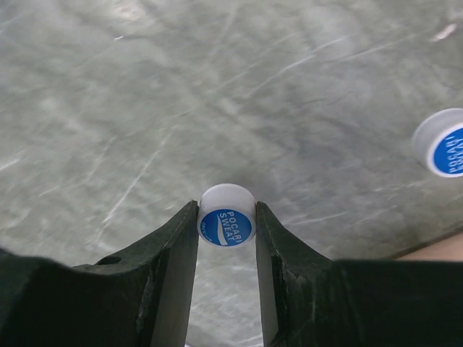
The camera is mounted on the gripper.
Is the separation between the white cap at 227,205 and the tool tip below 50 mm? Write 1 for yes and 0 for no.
1
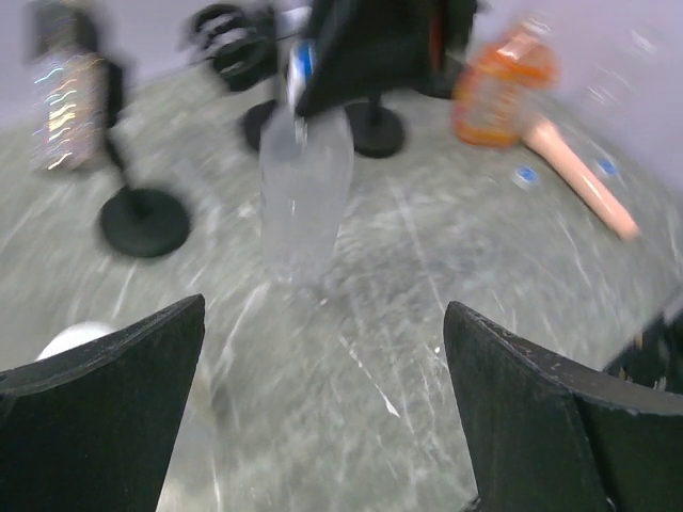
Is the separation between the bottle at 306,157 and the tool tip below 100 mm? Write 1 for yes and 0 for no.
0
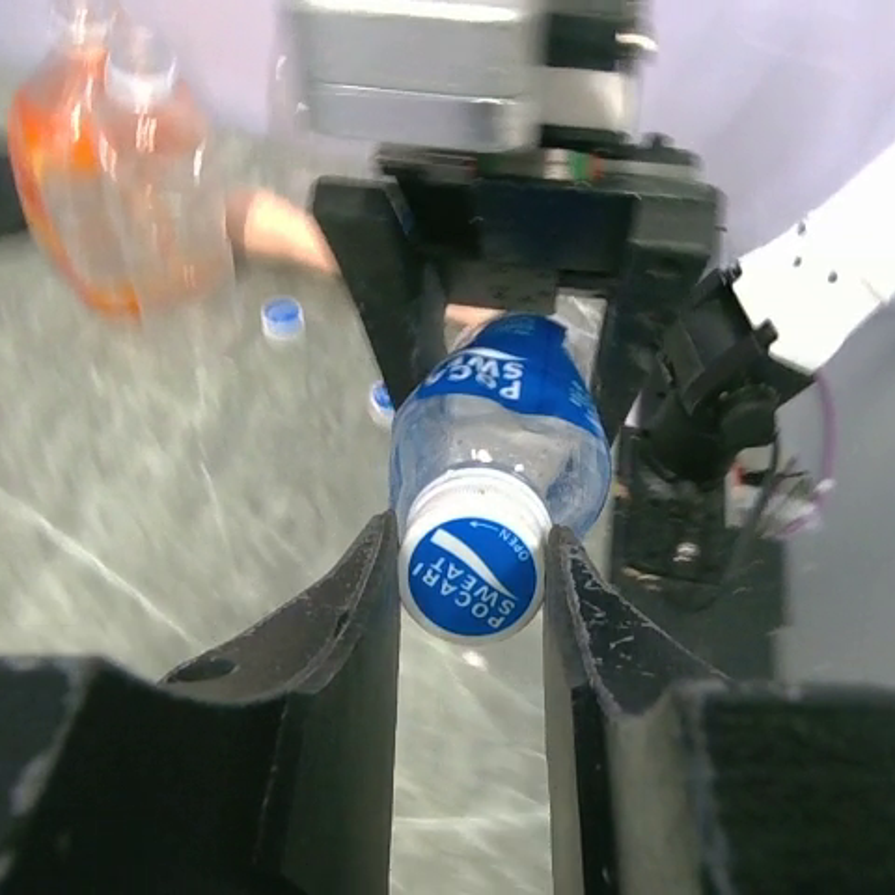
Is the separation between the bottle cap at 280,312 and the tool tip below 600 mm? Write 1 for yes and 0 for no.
1
